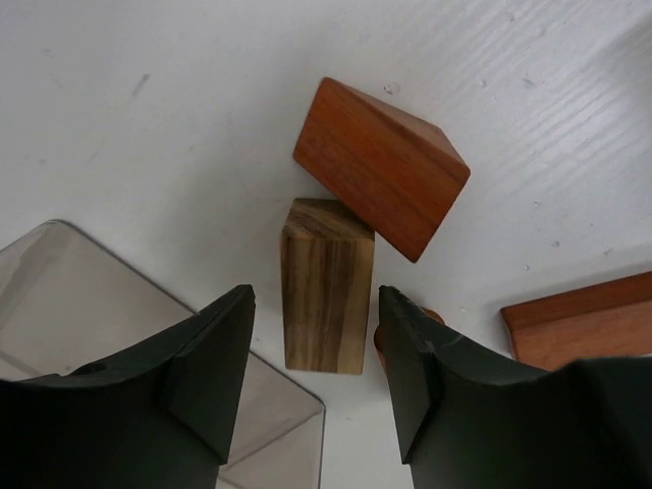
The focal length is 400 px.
What distance is the tan block near (326, 285) from the camera at in mm?
130 mm
how far left-right is the tan block near (326, 285) relative to the hand
Report lengths in mm.
right: 5 mm
